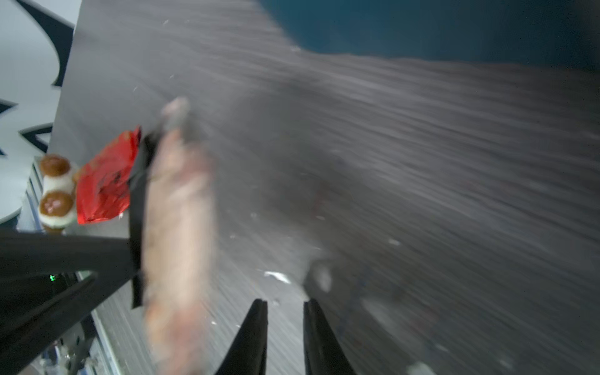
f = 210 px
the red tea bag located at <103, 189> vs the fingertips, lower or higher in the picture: higher
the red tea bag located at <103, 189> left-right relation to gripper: left
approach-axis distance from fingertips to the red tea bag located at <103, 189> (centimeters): 10.4
